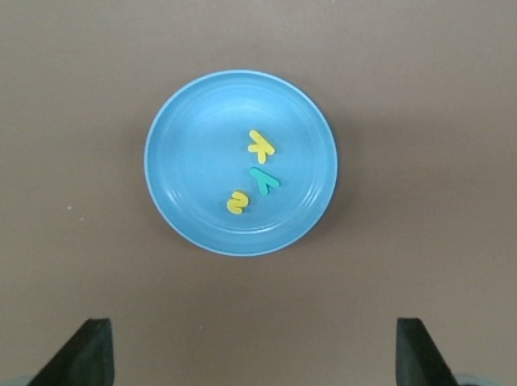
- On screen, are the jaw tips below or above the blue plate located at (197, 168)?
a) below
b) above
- a)
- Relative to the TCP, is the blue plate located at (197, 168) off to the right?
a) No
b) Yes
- a)
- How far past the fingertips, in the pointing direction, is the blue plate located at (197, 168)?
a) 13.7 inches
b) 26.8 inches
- a)
